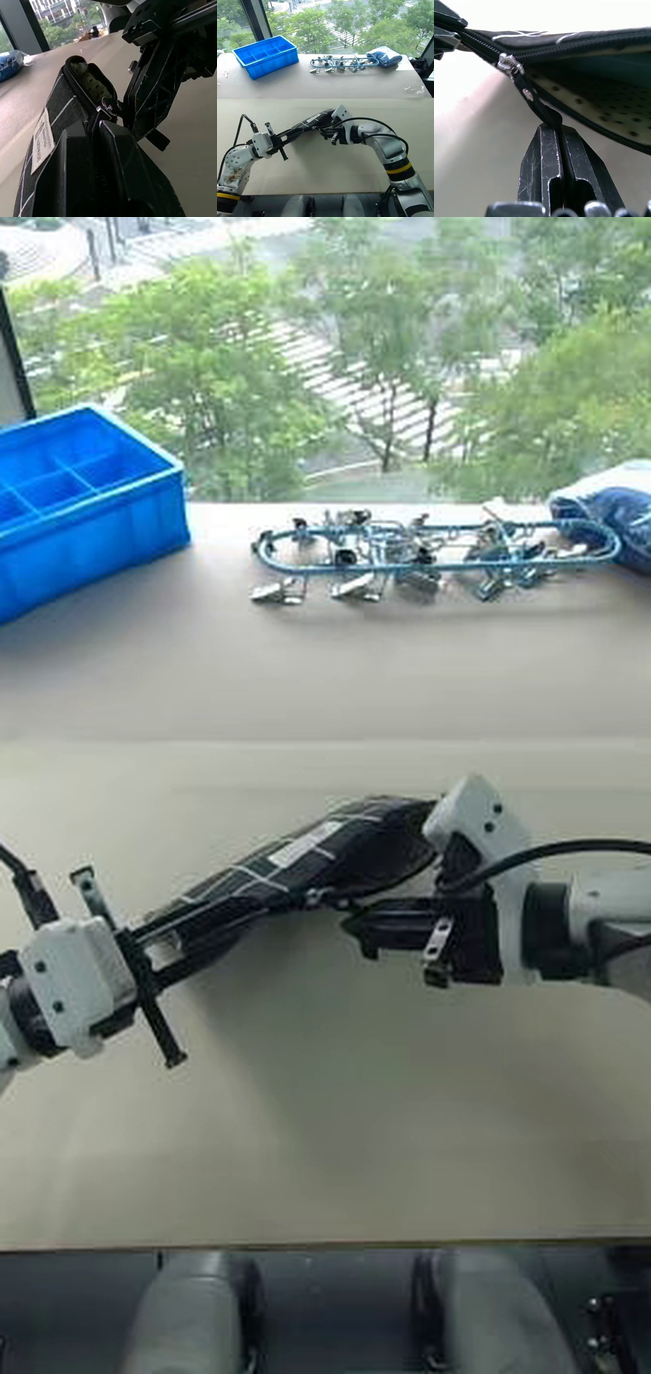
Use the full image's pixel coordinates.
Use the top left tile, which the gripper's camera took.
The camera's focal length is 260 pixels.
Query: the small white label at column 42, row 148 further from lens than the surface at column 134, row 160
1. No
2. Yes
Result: 2. Yes
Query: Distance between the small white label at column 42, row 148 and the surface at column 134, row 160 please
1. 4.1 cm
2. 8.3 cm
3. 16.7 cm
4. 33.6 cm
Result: 2. 8.3 cm
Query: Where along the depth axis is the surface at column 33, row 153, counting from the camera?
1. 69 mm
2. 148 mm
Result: 2. 148 mm
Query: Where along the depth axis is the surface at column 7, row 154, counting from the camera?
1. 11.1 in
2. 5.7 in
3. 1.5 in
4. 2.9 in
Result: 1. 11.1 in
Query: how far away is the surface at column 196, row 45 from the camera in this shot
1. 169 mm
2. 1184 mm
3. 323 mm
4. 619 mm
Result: 1. 169 mm
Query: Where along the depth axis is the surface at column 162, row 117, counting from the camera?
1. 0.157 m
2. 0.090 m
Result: 1. 0.157 m
